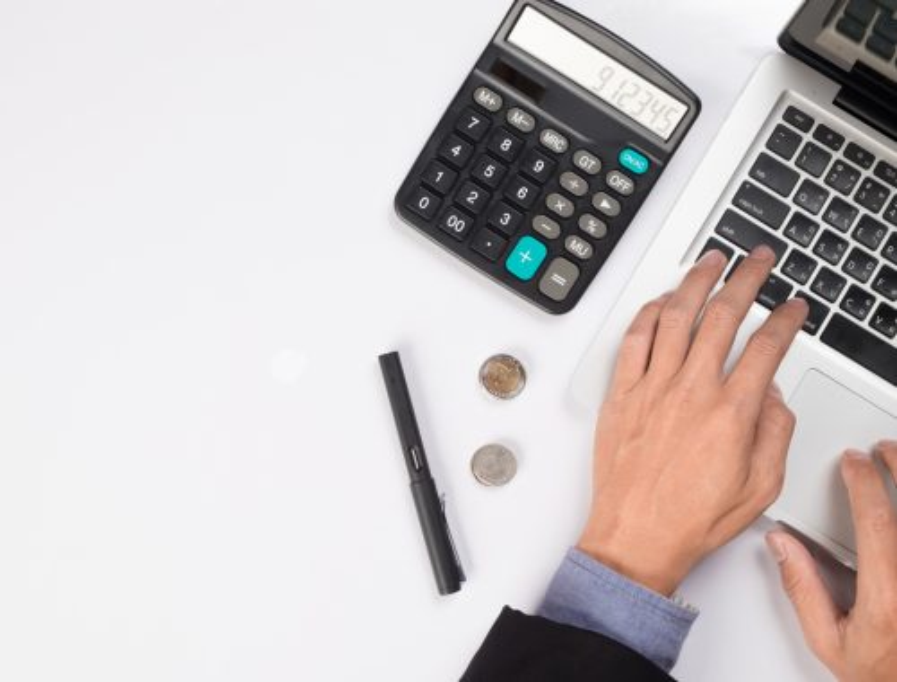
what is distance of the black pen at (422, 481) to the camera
About 886 mm
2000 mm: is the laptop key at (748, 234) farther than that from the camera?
No
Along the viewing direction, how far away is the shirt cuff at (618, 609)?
About 865 mm
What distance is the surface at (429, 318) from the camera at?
About 906 mm
